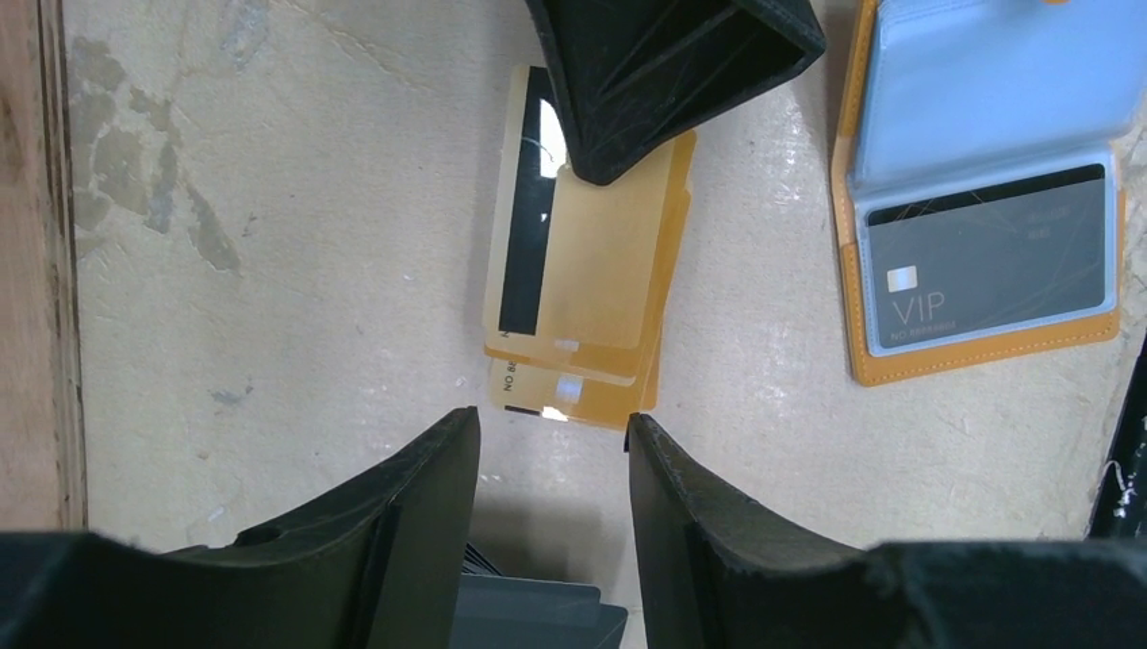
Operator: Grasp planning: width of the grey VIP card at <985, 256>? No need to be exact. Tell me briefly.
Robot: Approximately 2 inches.
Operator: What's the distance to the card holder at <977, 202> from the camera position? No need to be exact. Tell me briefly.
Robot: About 8 inches from the camera.
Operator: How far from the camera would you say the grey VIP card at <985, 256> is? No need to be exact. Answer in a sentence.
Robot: It's 8 inches away.
